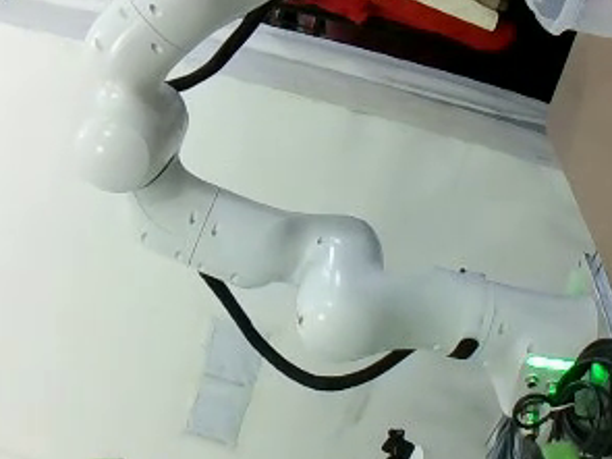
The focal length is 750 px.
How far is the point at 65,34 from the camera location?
195.8 centimetres

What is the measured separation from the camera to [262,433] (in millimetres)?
2610

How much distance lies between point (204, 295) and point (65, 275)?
47.2 cm

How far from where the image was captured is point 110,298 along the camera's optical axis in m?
2.37

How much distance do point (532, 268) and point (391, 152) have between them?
56.0cm

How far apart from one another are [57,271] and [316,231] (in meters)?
1.62

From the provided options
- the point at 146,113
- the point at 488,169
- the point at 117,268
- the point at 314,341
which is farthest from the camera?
the point at 117,268

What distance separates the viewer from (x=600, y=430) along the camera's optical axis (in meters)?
0.80

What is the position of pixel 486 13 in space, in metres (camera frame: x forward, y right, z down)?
(1.890, 0.476, -0.575)

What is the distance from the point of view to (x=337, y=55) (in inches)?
87.17

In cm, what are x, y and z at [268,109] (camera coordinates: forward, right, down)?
(198.9, -10.1, -32.4)

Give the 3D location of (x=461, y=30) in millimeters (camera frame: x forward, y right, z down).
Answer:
(1994, 429, -555)

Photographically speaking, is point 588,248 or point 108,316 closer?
point 588,248

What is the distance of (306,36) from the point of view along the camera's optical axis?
224.9cm

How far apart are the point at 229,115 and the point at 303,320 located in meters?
1.20

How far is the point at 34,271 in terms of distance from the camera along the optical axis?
2362mm

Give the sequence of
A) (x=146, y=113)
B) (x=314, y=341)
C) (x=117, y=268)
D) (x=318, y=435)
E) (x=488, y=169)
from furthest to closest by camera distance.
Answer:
(x=318, y=435) → (x=117, y=268) → (x=488, y=169) → (x=314, y=341) → (x=146, y=113)

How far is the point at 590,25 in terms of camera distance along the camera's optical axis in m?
0.66

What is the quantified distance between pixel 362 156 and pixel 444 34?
420 millimetres

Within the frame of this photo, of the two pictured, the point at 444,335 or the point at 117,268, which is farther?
the point at 117,268

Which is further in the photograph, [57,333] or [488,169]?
[57,333]

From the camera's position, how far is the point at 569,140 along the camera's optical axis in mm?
855

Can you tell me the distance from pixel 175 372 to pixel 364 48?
49.05 inches
